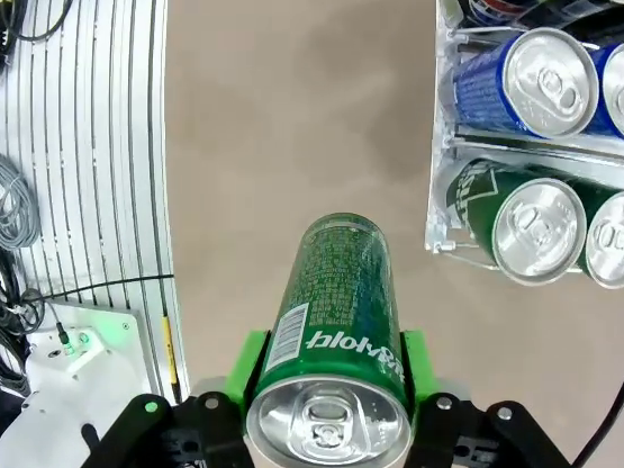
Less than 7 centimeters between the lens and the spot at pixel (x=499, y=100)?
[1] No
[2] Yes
[1] No
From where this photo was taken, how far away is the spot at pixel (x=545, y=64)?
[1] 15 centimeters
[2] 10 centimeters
[1] 15 centimeters
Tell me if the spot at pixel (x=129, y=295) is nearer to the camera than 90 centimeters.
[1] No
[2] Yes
[2] Yes
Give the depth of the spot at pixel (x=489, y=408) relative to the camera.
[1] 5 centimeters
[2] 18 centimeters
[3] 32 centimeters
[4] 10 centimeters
[4] 10 centimeters
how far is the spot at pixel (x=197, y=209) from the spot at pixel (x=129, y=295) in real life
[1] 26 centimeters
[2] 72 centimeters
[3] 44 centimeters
[1] 26 centimeters
